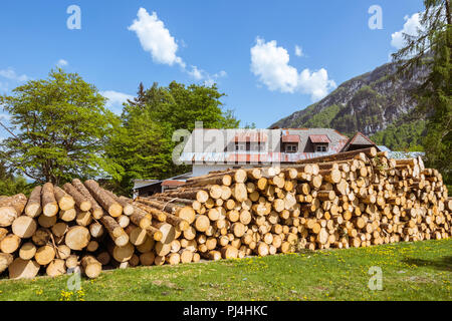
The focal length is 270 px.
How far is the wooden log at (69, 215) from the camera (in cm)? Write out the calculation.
Opposite edges: (58, 214), (76, 214)
True size ≈ 39.6 cm
Size in pixels = 76 − 58 = 18 px
Distance = focal length × true size / size in pixels = 270 × 39.6 / 18 = 594.0 cm
